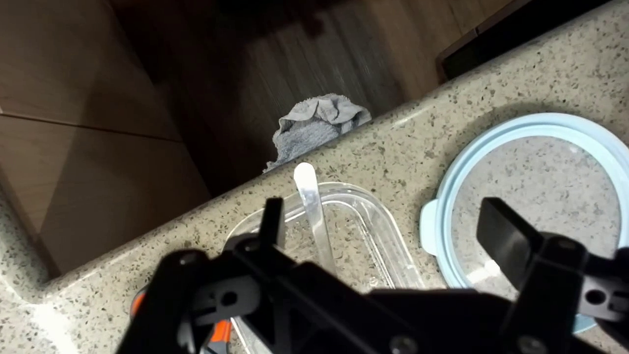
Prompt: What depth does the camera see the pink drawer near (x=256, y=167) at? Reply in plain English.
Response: This photo doesn't show any pink drawer.

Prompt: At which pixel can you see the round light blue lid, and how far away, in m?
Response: (x=530, y=192), 0.311 metres

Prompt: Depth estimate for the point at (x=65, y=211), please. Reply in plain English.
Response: The depth of the point at (x=65, y=211) is 0.403 metres.

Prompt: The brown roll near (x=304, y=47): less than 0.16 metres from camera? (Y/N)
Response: The camera can't see the brown roll from here.

